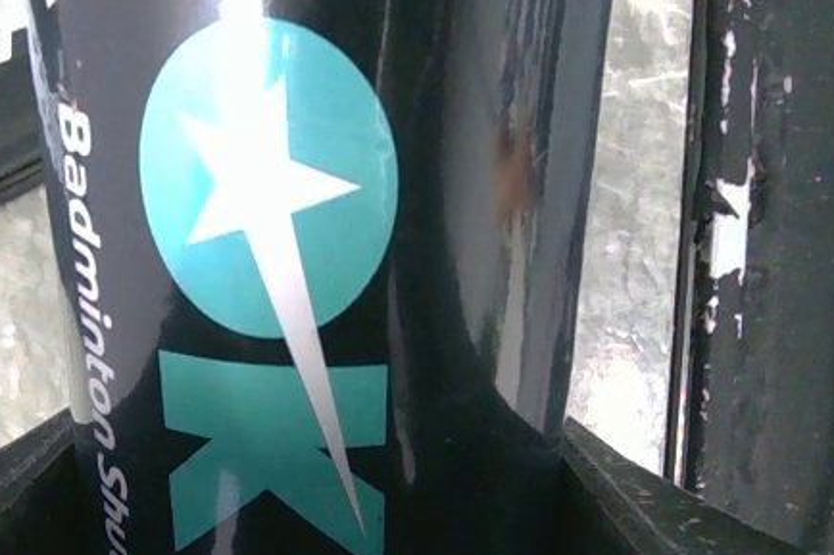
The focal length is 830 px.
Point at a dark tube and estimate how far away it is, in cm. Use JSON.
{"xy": [323, 6], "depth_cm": 7.0}
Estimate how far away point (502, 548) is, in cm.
9.6
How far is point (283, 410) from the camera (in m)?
0.083
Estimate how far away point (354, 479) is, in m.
0.086
